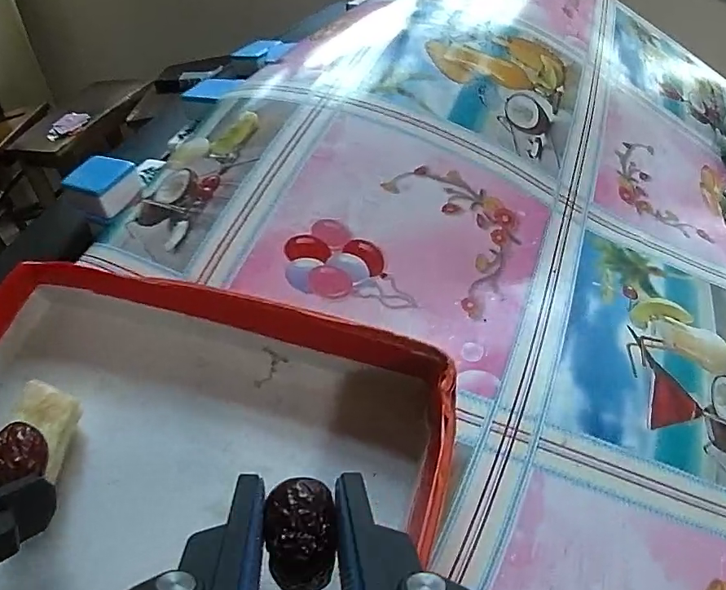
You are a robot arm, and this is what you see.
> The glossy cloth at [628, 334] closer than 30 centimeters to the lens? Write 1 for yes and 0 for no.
1
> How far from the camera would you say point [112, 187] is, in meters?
It's about 0.246 meters away.
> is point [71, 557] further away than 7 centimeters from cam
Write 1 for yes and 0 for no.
1
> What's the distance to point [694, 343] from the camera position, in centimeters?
Roughly 20.8 centimeters.
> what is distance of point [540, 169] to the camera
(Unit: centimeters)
The camera is 26.9 centimeters from point [540, 169].
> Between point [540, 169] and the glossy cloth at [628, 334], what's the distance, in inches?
About 4.2 inches, straight-line.
